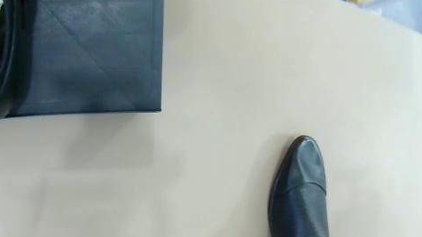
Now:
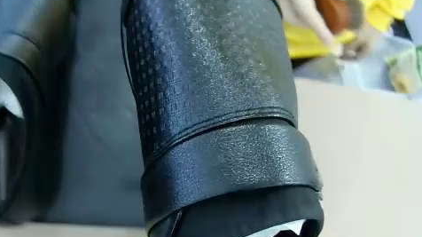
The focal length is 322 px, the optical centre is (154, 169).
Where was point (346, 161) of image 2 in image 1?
[298, 57]
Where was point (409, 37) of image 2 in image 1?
out of view
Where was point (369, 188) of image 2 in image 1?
[319, 84]
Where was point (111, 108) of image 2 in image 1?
[80, 1]
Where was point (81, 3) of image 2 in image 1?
out of view
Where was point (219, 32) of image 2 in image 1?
out of view
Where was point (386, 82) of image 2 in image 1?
out of view
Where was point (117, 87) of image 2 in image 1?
out of view
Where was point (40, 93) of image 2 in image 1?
out of view
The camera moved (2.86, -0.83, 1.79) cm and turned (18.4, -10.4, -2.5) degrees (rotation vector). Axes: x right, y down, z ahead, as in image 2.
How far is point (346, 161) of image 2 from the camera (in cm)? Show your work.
Match in image 1: (298, 57)
Lens distortion: too large to triangulate
Estimated depth ≈ 37.6 cm
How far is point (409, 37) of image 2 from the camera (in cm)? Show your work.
Match in image 1: out of view, so can't triangulate
Estimated depth ≈ 141.1 cm
